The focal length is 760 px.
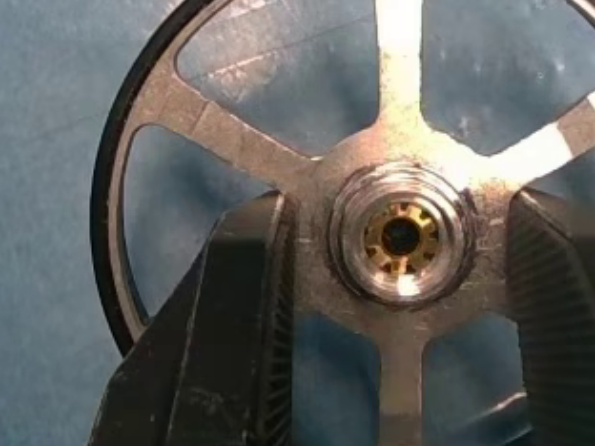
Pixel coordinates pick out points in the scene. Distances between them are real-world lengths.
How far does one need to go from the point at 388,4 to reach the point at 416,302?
3.7 cm

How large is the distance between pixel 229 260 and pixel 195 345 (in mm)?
12

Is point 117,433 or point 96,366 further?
point 96,366

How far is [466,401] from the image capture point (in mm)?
125

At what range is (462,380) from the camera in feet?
0.412

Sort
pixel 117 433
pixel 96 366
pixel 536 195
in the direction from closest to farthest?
1. pixel 117 433
2. pixel 536 195
3. pixel 96 366

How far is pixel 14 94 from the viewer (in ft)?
0.442

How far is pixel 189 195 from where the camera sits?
137mm

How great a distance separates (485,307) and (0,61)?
96 millimetres

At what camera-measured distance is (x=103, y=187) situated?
3.87 inches

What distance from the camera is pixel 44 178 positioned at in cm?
13.3

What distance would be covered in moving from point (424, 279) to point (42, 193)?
7.2cm

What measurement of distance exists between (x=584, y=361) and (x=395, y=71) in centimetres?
4.2

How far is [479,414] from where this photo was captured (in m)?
0.125

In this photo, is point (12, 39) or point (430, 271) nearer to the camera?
point (430, 271)

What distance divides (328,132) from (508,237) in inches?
2.10

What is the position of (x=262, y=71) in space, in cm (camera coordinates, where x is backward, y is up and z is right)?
(-14.3, 2.9, -0.7)

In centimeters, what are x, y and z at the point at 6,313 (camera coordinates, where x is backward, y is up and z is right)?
(-12.9, -1.5, -4.8)

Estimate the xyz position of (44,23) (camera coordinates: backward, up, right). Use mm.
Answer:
(-137, 37, -47)

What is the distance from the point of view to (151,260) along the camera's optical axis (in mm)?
135

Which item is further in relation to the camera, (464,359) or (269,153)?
(464,359)

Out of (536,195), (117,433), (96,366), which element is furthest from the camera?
(96,366)

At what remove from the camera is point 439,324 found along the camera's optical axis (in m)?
0.096
